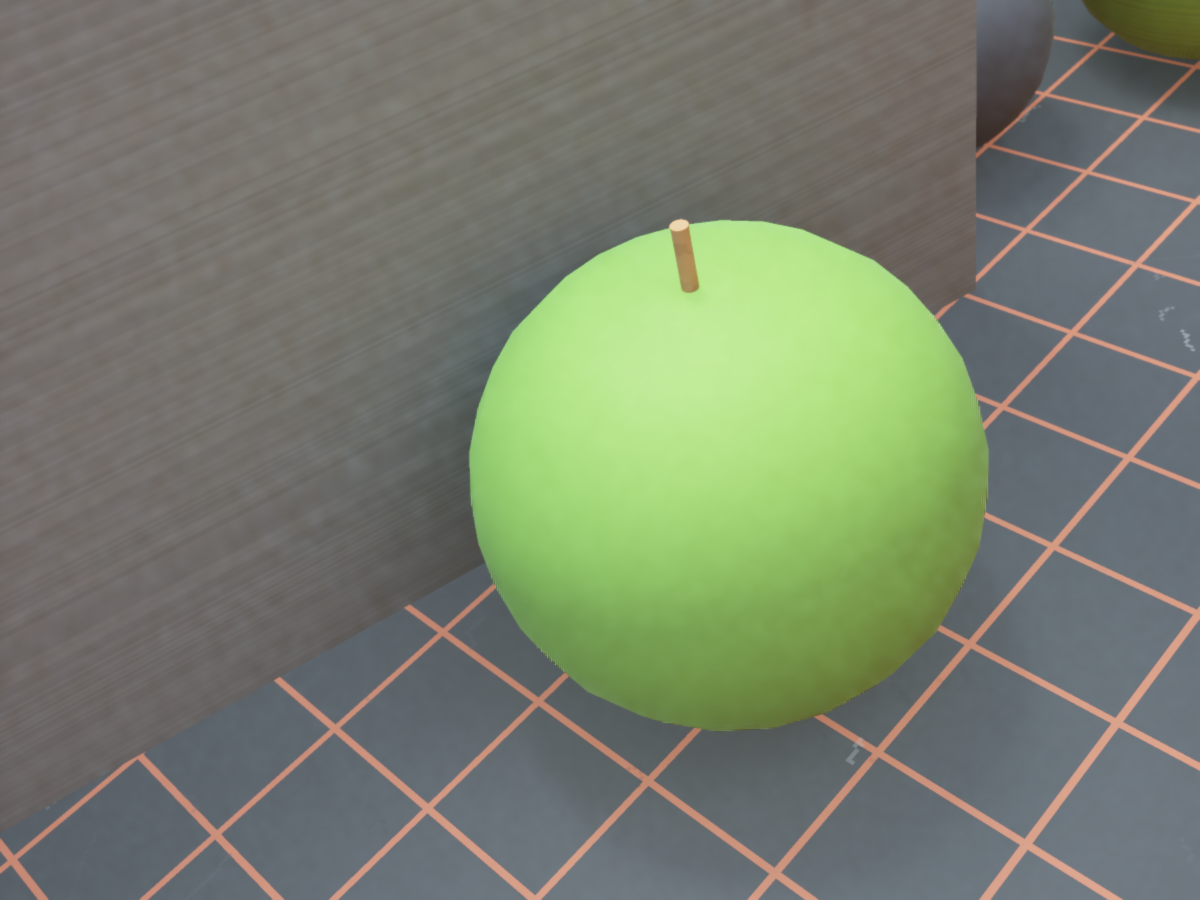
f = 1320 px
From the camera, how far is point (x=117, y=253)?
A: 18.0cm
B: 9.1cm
A
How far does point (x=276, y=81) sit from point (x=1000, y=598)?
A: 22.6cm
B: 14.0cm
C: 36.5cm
B
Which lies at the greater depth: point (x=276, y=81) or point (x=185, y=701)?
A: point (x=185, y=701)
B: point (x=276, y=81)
A
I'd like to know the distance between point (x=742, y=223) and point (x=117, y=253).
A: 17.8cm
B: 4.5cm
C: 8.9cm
C
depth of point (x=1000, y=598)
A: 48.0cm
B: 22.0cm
B
